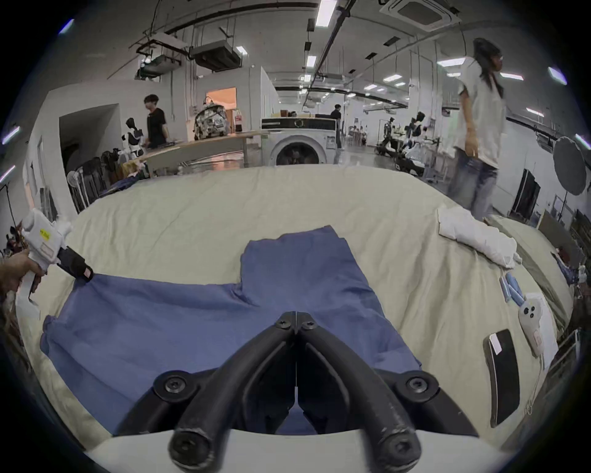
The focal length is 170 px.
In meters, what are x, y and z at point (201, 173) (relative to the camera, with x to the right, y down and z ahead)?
(-0.476, -0.317, 0.770)

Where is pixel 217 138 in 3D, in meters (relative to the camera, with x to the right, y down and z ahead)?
(-0.488, -0.614, 0.913)

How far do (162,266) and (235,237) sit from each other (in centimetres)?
15.9

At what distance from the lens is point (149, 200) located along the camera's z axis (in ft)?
1.711

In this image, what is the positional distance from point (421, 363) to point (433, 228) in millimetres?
362

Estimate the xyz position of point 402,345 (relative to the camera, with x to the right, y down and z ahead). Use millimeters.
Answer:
(127, 129, 156)

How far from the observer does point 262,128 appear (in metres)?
1.175

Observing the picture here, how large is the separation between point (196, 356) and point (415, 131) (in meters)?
4.650

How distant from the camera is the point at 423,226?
1.234ft

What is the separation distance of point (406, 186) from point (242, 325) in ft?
2.553

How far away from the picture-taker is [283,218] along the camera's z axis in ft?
1.304

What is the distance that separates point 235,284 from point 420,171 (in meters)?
4.505

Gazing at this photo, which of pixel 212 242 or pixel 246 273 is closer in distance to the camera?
pixel 246 273

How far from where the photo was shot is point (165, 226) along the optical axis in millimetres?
372

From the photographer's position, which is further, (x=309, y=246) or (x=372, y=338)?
(x=309, y=246)

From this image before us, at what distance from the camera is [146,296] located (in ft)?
0.684

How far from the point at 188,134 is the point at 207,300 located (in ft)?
21.201

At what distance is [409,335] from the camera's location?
0.174 m

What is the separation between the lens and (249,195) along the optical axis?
511mm

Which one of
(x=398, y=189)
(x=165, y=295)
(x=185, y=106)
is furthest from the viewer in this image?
(x=185, y=106)

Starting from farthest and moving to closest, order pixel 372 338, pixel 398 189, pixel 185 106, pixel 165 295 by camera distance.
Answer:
pixel 185 106 → pixel 398 189 → pixel 165 295 → pixel 372 338

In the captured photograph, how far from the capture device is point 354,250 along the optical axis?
1.020 feet

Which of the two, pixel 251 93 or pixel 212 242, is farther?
pixel 251 93
